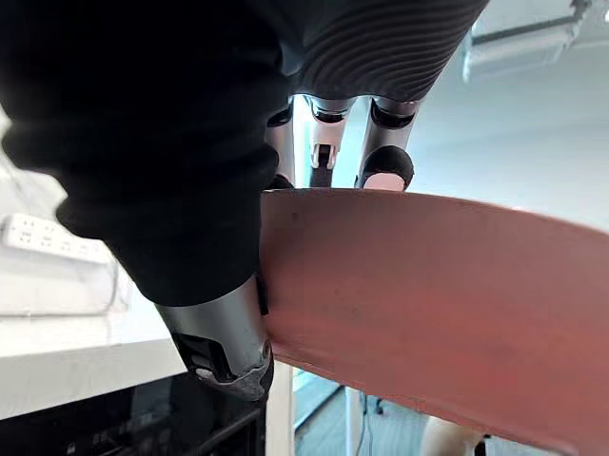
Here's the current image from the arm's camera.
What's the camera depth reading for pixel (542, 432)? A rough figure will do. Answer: It's about 0.07 m away.
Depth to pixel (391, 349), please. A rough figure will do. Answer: Its depth is about 0.08 m.
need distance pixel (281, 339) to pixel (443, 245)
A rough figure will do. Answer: Around 0.05 m.
